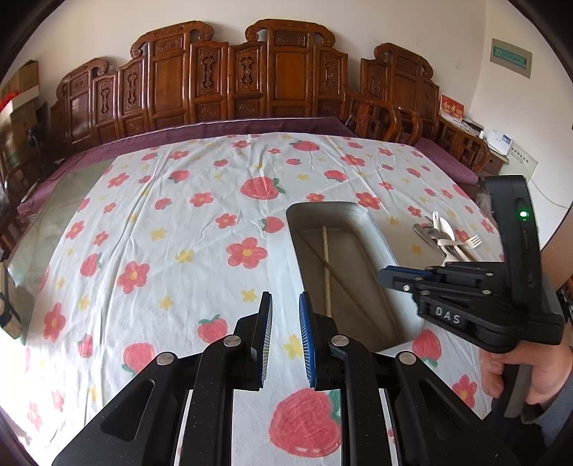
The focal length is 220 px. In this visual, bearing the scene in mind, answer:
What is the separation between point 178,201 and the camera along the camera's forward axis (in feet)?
1.208

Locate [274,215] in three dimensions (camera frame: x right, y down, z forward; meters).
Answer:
(-0.019, -0.047, 0.356)

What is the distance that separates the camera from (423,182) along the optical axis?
0.502 m

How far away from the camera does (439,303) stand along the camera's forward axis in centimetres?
11.7

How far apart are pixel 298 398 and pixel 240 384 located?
154mm

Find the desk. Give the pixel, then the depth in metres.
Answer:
(172, 229), 0.319 metres

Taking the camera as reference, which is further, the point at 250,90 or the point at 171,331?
the point at 250,90

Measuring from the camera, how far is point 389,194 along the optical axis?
43.2cm

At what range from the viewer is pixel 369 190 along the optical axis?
0.435 meters

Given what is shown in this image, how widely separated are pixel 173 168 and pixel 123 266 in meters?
0.281

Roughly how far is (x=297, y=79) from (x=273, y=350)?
1306mm

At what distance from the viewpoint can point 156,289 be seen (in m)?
0.246

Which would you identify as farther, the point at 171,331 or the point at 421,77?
the point at 421,77

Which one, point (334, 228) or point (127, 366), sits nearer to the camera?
point (127, 366)

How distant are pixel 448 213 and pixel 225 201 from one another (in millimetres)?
494

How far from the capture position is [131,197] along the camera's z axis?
373 millimetres

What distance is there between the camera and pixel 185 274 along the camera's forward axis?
267mm

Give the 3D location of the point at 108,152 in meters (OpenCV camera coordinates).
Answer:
(-0.954, -0.493, 0.815)
